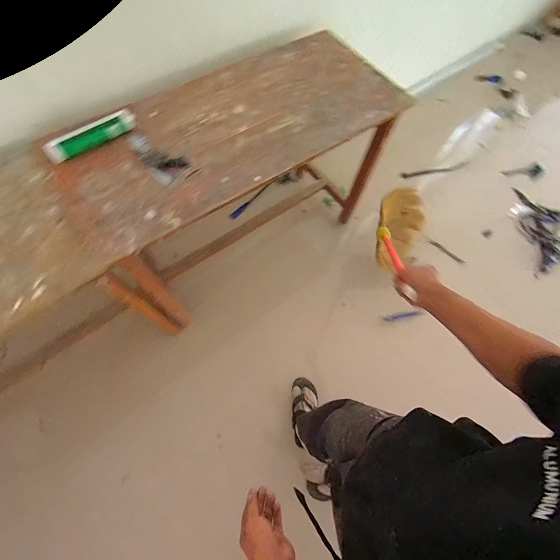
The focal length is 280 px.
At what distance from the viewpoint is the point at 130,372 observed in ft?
4.226

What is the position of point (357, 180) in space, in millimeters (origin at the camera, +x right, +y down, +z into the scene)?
(364, -470, 1309)

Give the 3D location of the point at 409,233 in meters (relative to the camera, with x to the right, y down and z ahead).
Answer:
(0.619, -0.219, 1.322)

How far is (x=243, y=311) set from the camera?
5.134 feet

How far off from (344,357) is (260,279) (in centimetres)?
62.2

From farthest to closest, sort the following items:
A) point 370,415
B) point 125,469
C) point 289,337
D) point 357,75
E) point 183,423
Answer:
point 289,337 > point 183,423 > point 125,469 > point 357,75 > point 370,415

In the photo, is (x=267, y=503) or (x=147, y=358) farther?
(x=147, y=358)

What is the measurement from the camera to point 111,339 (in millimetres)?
1270

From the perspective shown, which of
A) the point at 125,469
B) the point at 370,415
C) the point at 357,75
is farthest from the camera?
the point at 125,469

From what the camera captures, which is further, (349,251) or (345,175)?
(349,251)

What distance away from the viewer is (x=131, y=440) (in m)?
1.221

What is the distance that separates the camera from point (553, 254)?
1599mm

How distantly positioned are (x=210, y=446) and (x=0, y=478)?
78.9 centimetres

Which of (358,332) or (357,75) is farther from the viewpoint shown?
(358,332)

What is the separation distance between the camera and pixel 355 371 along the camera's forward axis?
1440 mm

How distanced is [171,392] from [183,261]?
2.132ft

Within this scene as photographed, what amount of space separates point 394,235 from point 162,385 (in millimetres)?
1338

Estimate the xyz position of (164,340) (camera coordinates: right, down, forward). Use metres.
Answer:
(-0.575, 0.300, 1.382)

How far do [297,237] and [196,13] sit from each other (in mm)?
1017

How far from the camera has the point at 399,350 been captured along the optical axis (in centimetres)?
130.2

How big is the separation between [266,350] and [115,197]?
1.109 metres

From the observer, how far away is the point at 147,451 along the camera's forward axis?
123.5cm

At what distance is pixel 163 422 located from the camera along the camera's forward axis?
131.3cm
